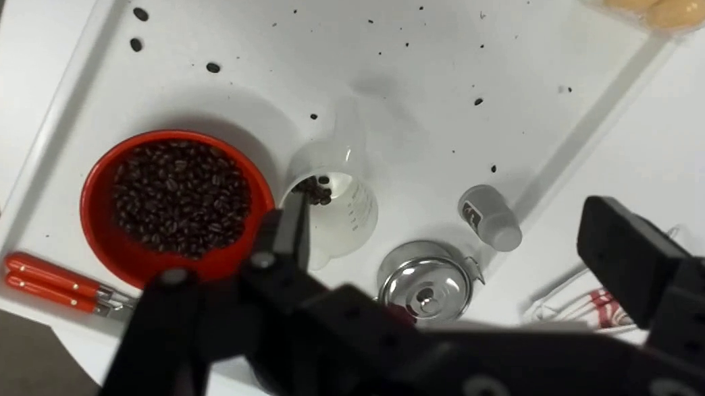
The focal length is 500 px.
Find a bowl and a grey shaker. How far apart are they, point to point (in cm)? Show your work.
Bowl: at (93, 210), depth: about 41.6 cm
Grey shaker: at (489, 218), depth: about 45.1 cm
Gap in the image plane: about 34.2 cm
Depth gap = 45.1 - 41.6 = 3.5 cm
Distance = sqrt(gap in the image plane^2 + depth gap^2) = sqrt(34.2^2 + 3.5^2) = 34.4 cm
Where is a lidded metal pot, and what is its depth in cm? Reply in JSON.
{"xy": [423, 285], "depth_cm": 49.2}
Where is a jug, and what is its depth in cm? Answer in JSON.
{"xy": [339, 220], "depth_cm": 49.9}
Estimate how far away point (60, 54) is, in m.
0.419
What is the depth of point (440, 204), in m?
0.514
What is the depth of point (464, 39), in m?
0.454
